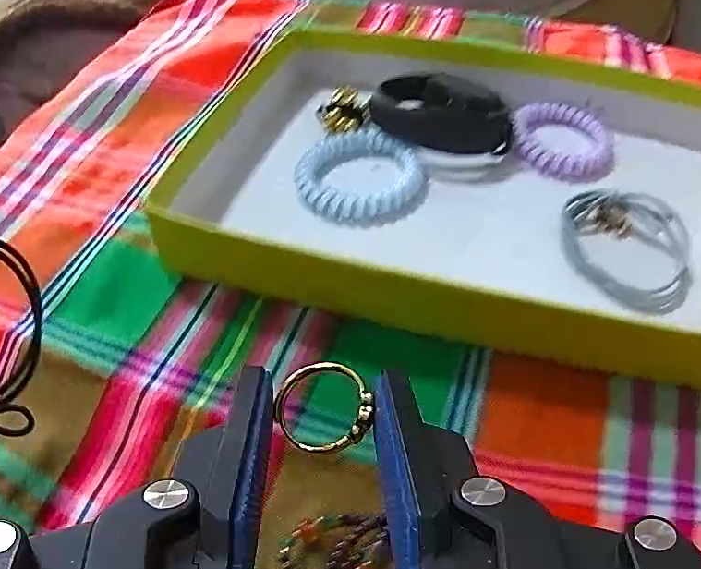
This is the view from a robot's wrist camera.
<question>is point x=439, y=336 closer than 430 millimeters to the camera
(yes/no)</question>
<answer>yes</answer>
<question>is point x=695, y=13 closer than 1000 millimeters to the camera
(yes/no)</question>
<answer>yes</answer>
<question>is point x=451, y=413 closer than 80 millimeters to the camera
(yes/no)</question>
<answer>no</answer>
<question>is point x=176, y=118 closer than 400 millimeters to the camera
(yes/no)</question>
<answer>yes</answer>
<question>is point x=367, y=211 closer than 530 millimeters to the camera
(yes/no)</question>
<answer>yes</answer>
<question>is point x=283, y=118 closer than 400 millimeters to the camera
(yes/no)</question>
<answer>yes</answer>
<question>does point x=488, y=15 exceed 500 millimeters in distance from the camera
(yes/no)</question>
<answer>no</answer>
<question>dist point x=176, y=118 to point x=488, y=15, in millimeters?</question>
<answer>210 millimeters</answer>
